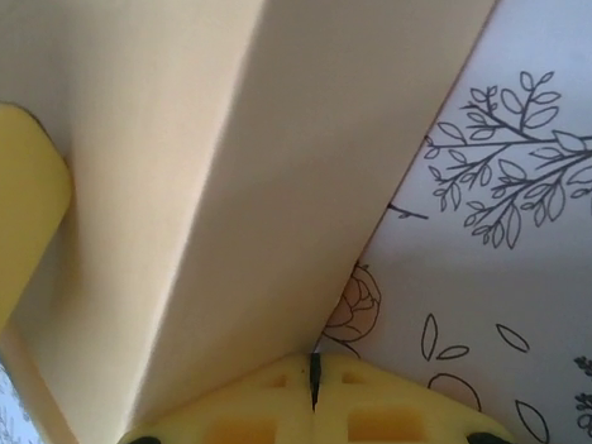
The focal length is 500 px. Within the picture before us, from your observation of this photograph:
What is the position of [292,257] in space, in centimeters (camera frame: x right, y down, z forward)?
(0.0, 0.5, 7.3)

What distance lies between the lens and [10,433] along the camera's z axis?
208 millimetres

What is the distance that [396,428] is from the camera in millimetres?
73

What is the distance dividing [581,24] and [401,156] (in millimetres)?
30

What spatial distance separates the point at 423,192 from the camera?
0.261ft

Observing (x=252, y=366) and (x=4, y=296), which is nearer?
(x=4, y=296)

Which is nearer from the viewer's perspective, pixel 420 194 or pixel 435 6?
pixel 435 6

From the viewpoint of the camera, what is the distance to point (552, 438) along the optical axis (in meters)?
0.071

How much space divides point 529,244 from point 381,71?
0.033m

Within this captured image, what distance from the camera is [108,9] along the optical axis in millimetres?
62

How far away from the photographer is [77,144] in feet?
0.233

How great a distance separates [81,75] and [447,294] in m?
0.063

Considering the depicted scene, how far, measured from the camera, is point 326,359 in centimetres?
8.7

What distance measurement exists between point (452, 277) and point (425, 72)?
32 mm

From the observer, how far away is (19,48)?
8.1cm

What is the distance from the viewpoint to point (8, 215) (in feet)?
0.207

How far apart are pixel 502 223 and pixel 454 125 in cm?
1.6

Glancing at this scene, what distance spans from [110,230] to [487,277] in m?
0.055

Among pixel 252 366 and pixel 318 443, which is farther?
pixel 252 366

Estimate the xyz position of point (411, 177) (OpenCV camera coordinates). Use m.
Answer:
(0.019, -0.007, 0.081)

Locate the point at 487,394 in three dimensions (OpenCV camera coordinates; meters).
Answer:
(0.029, 0.026, 0.076)
